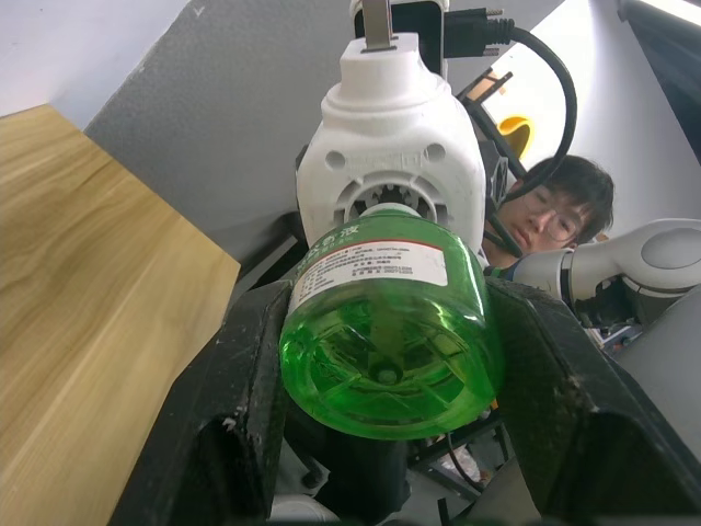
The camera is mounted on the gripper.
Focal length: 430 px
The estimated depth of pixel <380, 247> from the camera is 8.2 cm.
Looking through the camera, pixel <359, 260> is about 8.1 cm away.
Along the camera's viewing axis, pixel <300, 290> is 8.3 cm out.
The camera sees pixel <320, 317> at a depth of 7.6 cm.
